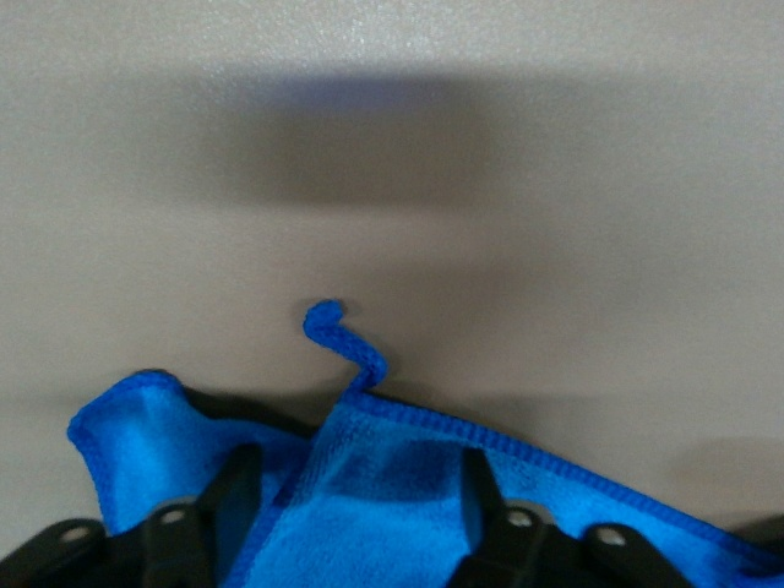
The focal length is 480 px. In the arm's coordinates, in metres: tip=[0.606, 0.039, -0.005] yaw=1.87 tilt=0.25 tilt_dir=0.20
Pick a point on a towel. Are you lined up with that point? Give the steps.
Towel: at (392, 447)
Going straight down, the gripper lands at: (363, 468)
Error right in the picture ≈ 0.011 m
Error up in the picture ≈ 0.014 m
Picture right, in the arm's axes = (cos(yaw), sin(yaw)) = (cos(1.87), sin(1.87)) = (-0.295, 0.956)
Picture up, in the arm's axes = (-sin(yaw), cos(yaw)) = (-0.956, -0.295)
Move = error right × picture right + error up × picture up = 0.011 × (-0.295, 0.956) + 0.014 × (-0.956, -0.295) = (-0.017, 0.006) m
New position = tip + move = (0.606, 0.039) + (-0.017, 0.006) = (0.589, 0.045) m
Distance to move = √((-0.017)² + 0.006²) = 0.018 m
Lined up (within 0.02 m)? 0.018 < 0.02, so yes
